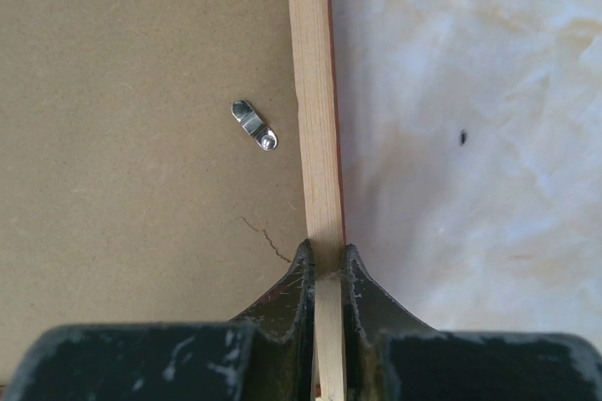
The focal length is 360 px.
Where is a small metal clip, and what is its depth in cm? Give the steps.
Position in the image: (244, 113)
Opposite edges: (234, 101), (273, 148)
Span in the image = sqrt((273 - 234)^2 + (148 - 101)^2) = 61 px
True span ≈ 2.5 cm
Depth = focal length * true span / span in the image = 360 * 2.5 / 61 = 14.8 cm
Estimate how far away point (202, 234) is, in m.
0.17
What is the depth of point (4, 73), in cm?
15.3
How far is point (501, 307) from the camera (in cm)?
16.4
